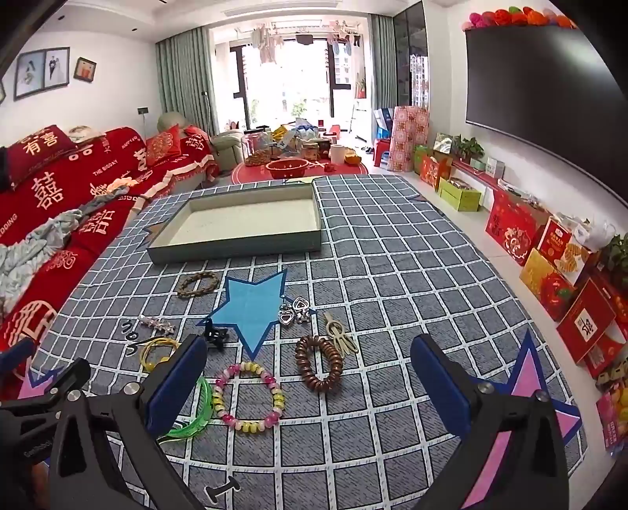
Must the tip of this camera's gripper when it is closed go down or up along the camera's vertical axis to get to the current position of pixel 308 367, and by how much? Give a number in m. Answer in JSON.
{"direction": "down", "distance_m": 0.052}

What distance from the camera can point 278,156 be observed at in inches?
52.61

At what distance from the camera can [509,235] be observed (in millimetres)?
1170

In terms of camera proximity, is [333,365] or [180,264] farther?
[180,264]

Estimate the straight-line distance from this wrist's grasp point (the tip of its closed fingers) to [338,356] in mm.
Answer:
85

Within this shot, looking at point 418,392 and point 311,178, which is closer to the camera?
point 418,392

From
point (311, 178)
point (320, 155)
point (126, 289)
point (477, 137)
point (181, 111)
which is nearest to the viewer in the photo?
point (126, 289)

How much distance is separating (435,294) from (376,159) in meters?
2.794

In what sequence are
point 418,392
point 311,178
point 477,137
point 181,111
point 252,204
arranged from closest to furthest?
1. point 418,392
2. point 252,204
3. point 311,178
4. point 477,137
5. point 181,111

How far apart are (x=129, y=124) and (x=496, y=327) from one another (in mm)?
3298

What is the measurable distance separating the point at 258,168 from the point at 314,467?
1323 mm

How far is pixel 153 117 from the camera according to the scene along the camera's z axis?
2303 millimetres

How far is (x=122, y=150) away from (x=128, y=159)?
0.125m

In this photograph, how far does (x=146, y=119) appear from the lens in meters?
2.158

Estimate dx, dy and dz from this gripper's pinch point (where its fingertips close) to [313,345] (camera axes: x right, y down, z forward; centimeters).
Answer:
(0.4, 4.0, 10.2)

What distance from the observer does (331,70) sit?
138.66 inches

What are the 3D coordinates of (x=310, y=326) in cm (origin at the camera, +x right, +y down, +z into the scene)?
(0.3, 6.2, 25.1)

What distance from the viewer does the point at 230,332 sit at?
250 mm

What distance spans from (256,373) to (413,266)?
24.8 centimetres

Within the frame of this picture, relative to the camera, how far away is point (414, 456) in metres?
0.134

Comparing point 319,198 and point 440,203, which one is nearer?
point 319,198

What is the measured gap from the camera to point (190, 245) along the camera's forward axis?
0.338 m

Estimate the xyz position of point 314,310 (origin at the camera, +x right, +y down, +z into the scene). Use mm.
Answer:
(8, 47, 269)

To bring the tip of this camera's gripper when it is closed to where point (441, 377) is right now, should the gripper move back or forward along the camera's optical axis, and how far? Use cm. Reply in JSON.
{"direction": "back", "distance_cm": 5.5}

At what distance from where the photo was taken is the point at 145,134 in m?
2.176

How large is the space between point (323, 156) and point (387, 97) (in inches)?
99.48

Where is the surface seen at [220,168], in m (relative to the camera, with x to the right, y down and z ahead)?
(-0.971, -1.120, 2.427)
